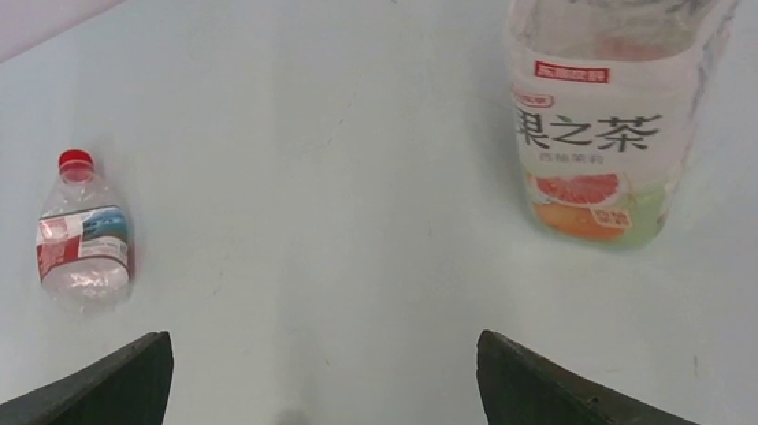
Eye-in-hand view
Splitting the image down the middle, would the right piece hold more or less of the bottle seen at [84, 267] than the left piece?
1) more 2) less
2
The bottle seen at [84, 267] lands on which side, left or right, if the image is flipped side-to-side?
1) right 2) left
1
